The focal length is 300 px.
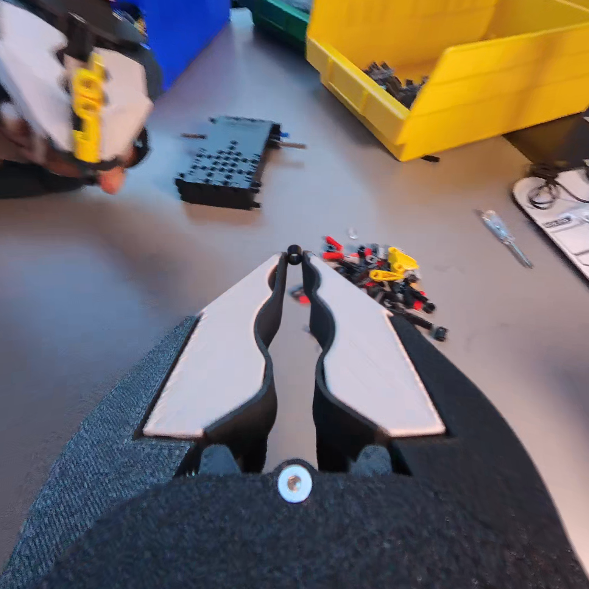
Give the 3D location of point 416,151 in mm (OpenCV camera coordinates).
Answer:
(123, -142, 299)

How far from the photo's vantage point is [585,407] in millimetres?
183

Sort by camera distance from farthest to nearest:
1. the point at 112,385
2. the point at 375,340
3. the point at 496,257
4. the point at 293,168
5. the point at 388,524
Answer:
the point at 293,168, the point at 496,257, the point at 112,385, the point at 375,340, the point at 388,524

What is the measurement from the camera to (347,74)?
305 millimetres

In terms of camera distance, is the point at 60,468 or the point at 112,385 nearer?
the point at 60,468

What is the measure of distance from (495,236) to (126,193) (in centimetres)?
32.8

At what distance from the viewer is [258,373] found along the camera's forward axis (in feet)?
0.25

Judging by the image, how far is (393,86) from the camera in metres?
0.32

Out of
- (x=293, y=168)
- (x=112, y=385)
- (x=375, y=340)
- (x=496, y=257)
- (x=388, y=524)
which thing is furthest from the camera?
(x=293, y=168)

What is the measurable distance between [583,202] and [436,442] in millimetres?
327

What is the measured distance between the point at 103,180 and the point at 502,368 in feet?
0.91

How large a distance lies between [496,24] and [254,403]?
0.60 m

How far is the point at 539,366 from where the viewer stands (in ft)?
0.64

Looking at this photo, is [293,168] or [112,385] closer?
[112,385]

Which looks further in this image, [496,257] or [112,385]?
[496,257]

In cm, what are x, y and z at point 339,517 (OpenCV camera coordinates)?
(0.7, 3.5, 4.8)

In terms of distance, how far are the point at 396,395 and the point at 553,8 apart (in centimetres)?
54.2

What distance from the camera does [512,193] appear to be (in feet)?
0.93

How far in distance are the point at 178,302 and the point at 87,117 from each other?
0.13 meters

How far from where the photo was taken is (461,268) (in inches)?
9.32

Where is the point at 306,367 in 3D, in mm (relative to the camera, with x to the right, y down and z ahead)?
(8, 47, 195)

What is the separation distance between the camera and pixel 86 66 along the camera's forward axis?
0.18m

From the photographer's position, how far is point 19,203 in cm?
27.1
